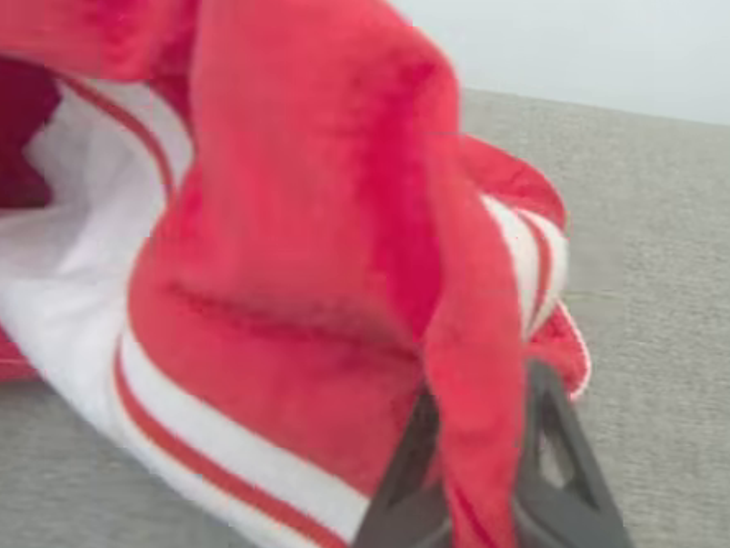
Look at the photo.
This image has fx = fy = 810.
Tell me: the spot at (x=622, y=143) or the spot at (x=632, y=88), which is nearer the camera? the spot at (x=622, y=143)
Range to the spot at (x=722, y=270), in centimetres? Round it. 25 centimetres
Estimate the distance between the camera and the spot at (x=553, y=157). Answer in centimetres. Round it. 31 centimetres
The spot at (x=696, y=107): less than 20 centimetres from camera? no
